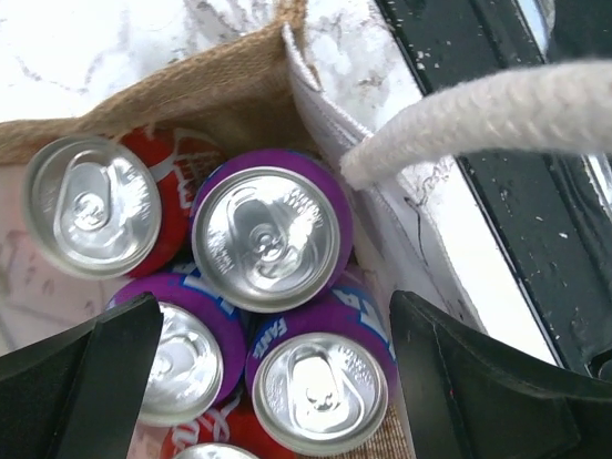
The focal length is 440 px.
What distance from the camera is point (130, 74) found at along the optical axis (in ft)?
0.857

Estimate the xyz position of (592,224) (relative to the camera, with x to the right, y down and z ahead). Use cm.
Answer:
(17.4, -0.3, 26.6)

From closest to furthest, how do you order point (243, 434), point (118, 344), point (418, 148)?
point (418, 148) → point (118, 344) → point (243, 434)

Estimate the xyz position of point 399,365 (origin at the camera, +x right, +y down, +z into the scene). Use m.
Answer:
(0.030, 0.043, 0.138)

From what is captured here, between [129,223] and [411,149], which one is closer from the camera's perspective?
[411,149]

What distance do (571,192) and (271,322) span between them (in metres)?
0.202

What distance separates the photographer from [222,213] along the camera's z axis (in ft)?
0.517

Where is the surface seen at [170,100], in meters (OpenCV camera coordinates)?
(-0.041, -0.039, 0.131)

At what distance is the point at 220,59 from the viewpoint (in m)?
0.114

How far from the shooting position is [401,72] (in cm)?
25.5

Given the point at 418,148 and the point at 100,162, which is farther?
the point at 100,162

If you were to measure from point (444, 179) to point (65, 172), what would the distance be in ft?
0.666

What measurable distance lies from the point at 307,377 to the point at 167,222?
8.1 cm

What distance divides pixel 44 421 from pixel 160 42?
23.4 cm

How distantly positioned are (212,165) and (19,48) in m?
0.167

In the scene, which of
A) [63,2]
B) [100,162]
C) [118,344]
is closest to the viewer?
[118,344]

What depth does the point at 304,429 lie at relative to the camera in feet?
0.568

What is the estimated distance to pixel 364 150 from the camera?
110mm

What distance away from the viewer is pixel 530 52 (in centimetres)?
24.9

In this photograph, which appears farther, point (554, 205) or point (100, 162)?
point (554, 205)

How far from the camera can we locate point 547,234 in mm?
269

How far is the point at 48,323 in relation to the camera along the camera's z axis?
6.64 inches

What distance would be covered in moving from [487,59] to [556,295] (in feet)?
0.497
